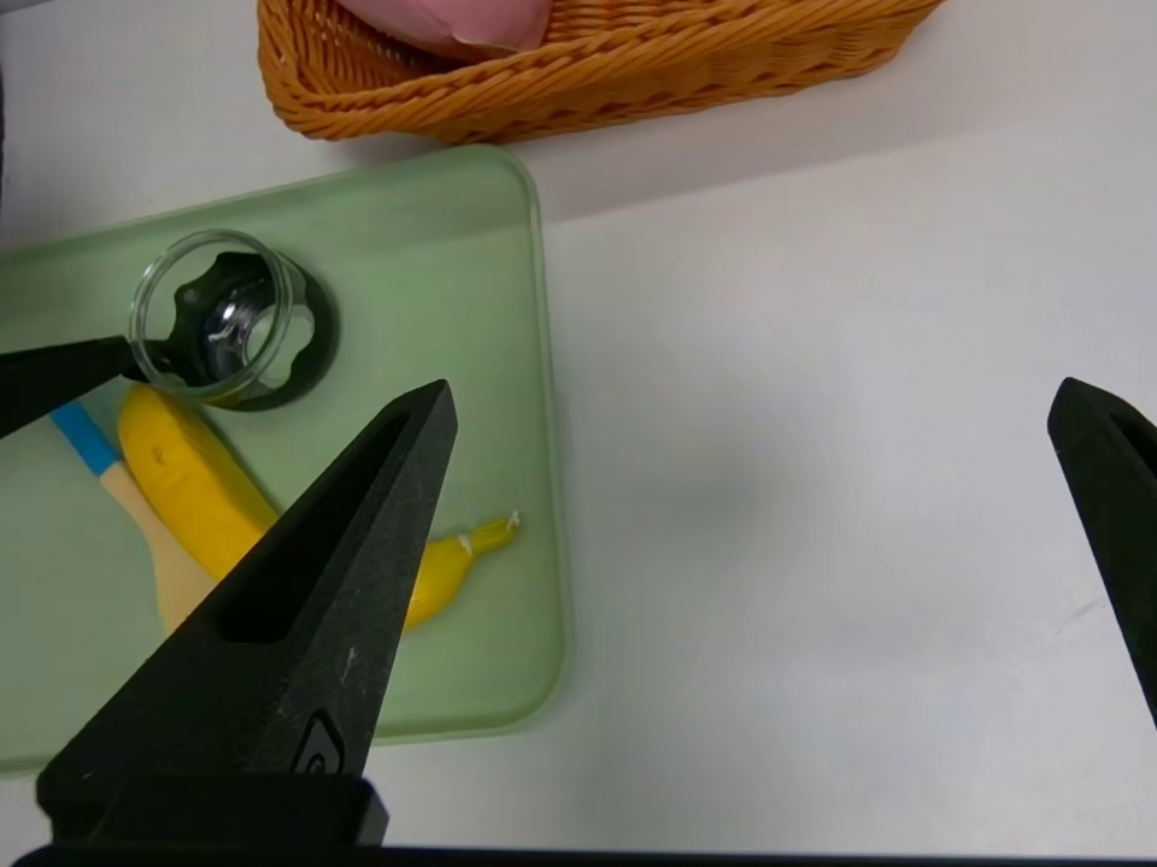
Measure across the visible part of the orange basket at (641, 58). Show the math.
Real span ~ 25.4 cm
Edge pixels: (262, 71), (868, 71)
Span in pixels = 868 - 262 = 606 px
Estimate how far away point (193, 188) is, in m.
0.415
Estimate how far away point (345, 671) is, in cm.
7.9
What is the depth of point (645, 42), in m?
0.280
